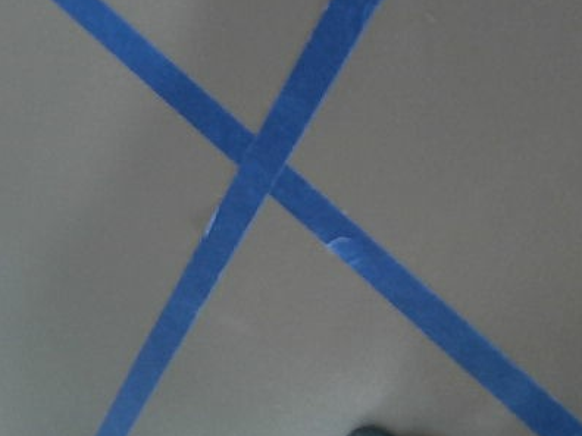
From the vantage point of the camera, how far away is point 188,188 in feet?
0.616

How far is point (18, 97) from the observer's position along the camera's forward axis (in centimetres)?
21.5

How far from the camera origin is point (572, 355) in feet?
0.464

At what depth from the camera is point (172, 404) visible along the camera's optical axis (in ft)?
0.713

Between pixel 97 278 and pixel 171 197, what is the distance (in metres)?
0.045

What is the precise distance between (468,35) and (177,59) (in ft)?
0.253

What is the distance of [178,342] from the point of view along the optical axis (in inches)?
8.17

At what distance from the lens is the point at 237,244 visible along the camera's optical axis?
184 mm

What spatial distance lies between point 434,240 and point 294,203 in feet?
0.123

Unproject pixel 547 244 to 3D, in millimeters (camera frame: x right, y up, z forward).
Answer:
(54, -5, 138)

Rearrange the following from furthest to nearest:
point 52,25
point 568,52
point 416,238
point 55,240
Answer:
1. point 55,240
2. point 52,25
3. point 416,238
4. point 568,52

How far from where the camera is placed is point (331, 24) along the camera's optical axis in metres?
0.152

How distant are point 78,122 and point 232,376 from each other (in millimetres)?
86

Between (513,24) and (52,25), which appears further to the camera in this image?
(52,25)

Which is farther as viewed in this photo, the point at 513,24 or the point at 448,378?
the point at 448,378

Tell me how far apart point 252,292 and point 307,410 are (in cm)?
3.7

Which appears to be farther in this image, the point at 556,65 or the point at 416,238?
the point at 416,238

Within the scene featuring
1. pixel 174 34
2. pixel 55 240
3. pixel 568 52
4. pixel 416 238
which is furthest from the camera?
pixel 55 240

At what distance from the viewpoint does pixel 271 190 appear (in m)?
0.173

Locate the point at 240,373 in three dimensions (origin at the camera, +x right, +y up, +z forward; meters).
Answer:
(-0.015, -0.045, 0.197)

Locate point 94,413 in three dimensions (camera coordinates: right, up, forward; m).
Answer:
(-0.068, -0.068, 0.240)

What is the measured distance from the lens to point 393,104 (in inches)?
5.87

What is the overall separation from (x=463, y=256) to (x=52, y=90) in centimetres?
13.0
